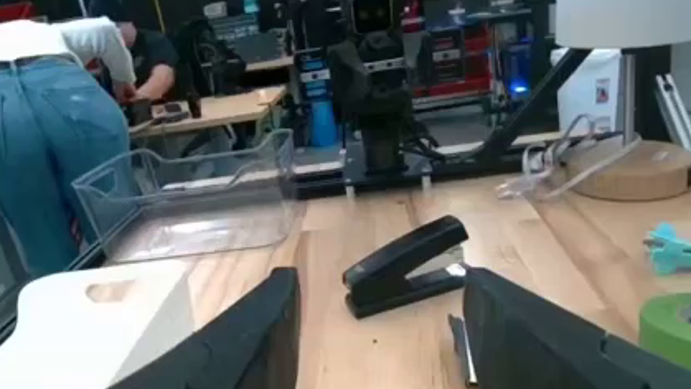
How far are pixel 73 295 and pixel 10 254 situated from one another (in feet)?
8.99

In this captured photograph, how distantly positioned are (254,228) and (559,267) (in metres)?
0.35

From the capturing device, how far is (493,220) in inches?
24.07

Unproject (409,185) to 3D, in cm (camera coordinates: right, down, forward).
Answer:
(9.0, -1.3, 75.7)

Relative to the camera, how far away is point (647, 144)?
0.66m

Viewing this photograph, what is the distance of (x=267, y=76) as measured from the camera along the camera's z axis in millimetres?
3710

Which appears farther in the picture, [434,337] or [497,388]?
[434,337]

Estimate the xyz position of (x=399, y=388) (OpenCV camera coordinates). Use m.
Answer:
(0.037, 0.134, 0.367)

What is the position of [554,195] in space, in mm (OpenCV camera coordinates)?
(251, 1, 644)

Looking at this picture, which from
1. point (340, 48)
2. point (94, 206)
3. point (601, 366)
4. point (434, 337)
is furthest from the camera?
point (94, 206)

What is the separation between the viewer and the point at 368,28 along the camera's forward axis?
0.58m

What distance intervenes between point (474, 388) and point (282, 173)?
373 mm

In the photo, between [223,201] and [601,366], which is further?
[223,201]

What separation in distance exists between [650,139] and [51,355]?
2.352ft

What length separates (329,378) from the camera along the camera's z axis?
0.39 meters

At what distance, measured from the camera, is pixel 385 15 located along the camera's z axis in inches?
22.69

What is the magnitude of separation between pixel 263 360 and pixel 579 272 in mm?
462

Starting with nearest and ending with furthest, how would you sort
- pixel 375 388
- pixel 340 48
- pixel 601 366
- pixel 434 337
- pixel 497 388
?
1. pixel 601 366
2. pixel 497 388
3. pixel 375 388
4. pixel 434 337
5. pixel 340 48

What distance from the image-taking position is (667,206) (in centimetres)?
57.4

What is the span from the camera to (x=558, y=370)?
0.07 metres

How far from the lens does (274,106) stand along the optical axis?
2402 mm

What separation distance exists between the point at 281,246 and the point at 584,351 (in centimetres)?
57.0

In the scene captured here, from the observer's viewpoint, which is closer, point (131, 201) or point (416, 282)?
point (416, 282)
